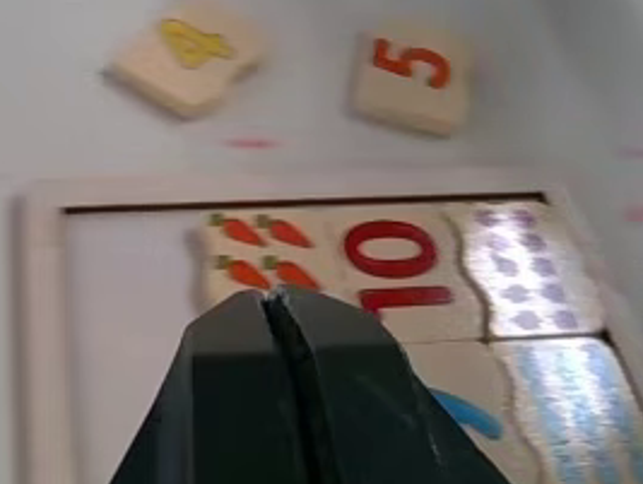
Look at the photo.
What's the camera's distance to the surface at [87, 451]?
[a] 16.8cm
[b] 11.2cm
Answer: a
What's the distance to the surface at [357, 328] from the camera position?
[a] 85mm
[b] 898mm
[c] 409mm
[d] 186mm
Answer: a
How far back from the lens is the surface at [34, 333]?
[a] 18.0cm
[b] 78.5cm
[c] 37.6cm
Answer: a
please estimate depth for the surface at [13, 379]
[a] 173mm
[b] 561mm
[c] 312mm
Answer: a
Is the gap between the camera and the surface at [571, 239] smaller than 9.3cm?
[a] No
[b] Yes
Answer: a
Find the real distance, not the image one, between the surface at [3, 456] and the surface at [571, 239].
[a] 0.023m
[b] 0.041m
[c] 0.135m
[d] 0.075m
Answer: c
